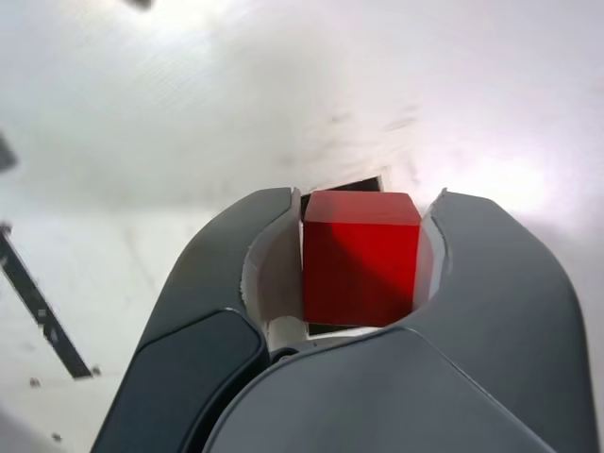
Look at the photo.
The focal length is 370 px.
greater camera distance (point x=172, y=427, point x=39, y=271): point x=39, y=271
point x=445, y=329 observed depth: 6.2 cm
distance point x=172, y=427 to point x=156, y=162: 20.5 cm
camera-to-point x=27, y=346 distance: 30.6 cm
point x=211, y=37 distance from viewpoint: 20.4 cm
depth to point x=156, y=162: 23.5 cm
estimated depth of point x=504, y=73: 19.6 cm
